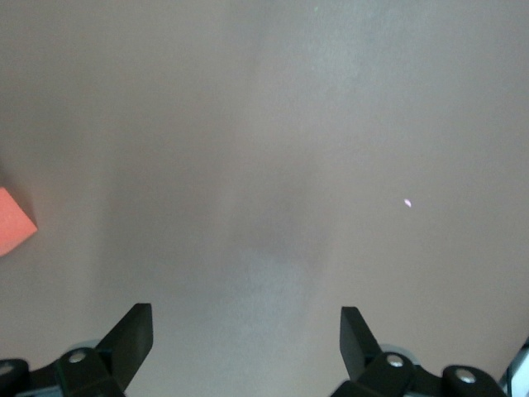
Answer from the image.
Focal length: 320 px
TCP centering move for the orange block: 27.6 centimeters left, then 1.6 centimeters up.
distance camera to the orange block: 36.4 centimeters.
